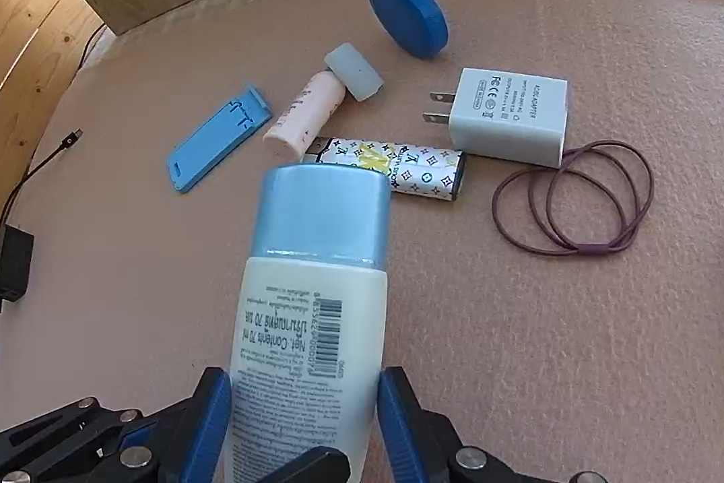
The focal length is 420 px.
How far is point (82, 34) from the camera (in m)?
0.467
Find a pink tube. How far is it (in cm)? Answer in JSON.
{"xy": [301, 121], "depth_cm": 18.3}
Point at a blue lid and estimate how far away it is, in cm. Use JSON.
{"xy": [320, 213], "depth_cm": 11.5}
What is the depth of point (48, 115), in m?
0.460
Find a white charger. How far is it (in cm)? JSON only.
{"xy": [503, 115], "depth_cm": 13.8}
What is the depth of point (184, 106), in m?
0.288
